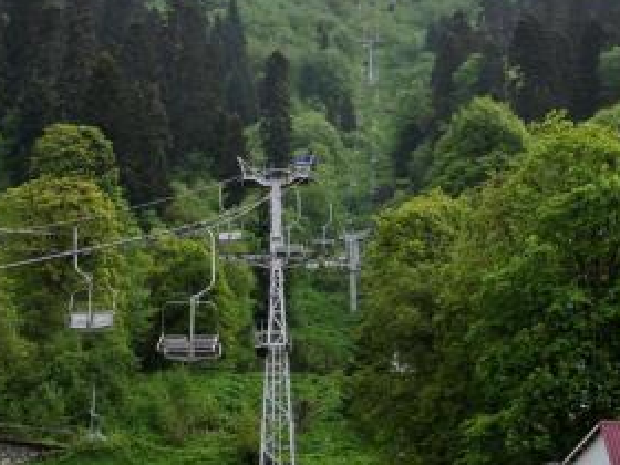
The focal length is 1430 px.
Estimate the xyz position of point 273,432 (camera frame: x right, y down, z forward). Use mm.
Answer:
(-1269, 6953, 50195)

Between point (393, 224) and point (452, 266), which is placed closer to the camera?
point (452, 266)

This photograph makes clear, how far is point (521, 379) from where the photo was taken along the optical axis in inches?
1354

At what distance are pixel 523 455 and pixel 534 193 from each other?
9.08 meters

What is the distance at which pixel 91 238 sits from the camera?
62216 millimetres

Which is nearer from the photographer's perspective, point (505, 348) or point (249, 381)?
point (505, 348)

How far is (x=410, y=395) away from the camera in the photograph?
134 feet

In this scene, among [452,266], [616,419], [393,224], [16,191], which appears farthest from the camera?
[16,191]

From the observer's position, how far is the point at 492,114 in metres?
75.2

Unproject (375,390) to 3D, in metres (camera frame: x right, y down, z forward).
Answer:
(1.87, 4.53, 41.37)

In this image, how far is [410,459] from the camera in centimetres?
3998

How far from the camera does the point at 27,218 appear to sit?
6225 centimetres

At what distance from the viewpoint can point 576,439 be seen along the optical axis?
3405 centimetres

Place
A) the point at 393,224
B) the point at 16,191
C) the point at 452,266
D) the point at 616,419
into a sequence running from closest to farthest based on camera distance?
the point at 616,419 < the point at 452,266 < the point at 393,224 < the point at 16,191

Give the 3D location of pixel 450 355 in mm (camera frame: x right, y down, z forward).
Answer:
(3792, 3308, 38834)

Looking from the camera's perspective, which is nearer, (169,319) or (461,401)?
(461,401)

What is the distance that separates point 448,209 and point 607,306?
16.4 meters

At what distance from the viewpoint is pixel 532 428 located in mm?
33599

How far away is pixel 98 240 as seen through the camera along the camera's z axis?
62.3 m

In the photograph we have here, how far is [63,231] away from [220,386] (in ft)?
36.6

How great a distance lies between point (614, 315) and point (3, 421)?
29301 millimetres

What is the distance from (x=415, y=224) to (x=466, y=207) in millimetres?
2180

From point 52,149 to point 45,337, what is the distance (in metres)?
19.2
